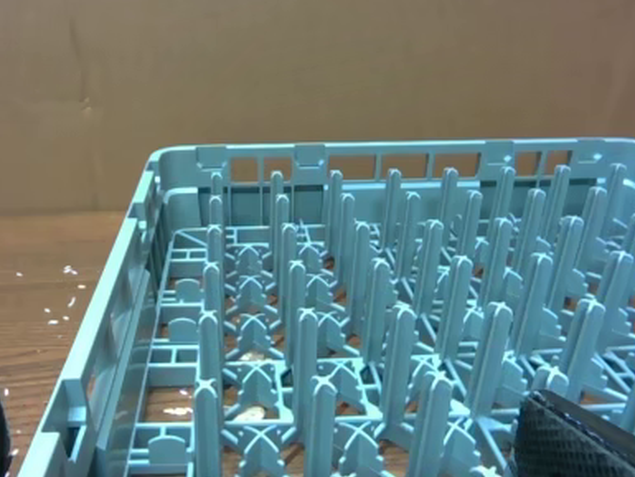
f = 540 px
Q1. Report the depth value at point (277, 32).
A1. The depth is 54.7cm.

Q2. Report the depth value at point (188, 431).
A2. Looks like 30.0cm.

Q3. Which of point (587, 35) and point (51, 43) is at the front, depth-wise?
A3. Point (51, 43) is the nearer one.

Q4. What distance separates point (79, 307) from the camera?
A4. Looks like 43.1cm.

